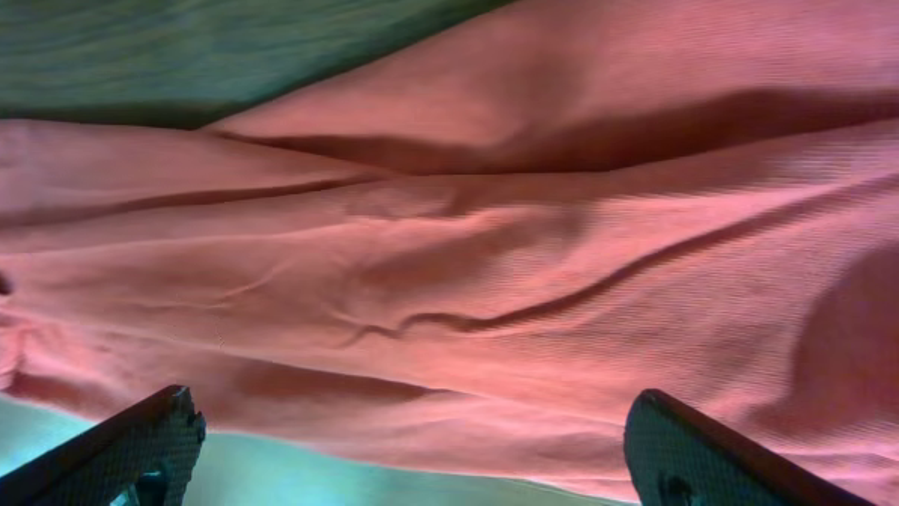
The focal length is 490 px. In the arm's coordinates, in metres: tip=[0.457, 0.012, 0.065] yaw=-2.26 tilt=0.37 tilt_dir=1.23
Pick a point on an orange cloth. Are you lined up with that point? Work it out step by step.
Orange cloth: pixel (553, 219)
Where the gripper would land: (471, 281)
Error right in the image: about 0.017 m
Error up in the image: about 0.022 m
Image right, in the arm's axes = (cos(yaw), sin(yaw)) = (cos(-2.26), sin(-2.26)) = (-0.636, -0.772)
Image up, in the arm's axes = (-sin(yaw), cos(yaw)) = (0.772, -0.636)
Move = error right * image right + error up * image up = 0.017 * (-0.636, -0.772) + 0.022 * (0.772, -0.636) = (0.006, -0.027) m
Target = tip + move = (0.457, 0.012) + (0.006, -0.027) = (0.463, -0.015) m
Distance to move = sqrt(0.006^2 + (-0.027)^2) = 0.028 m
Lined up (within 0.02 m)? 0.028 >= 0.02, so no
